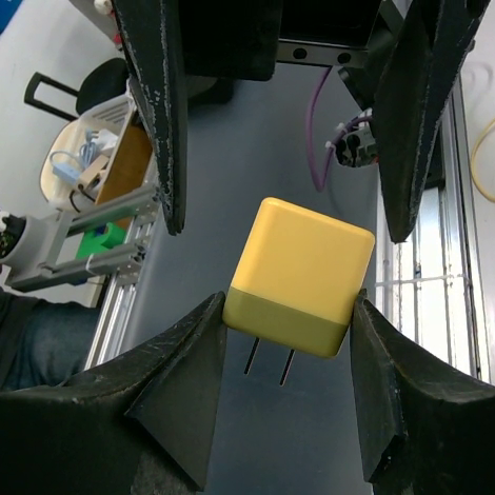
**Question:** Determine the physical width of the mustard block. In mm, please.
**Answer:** 38 millimeters

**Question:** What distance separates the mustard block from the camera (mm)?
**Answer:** 132 millimeters

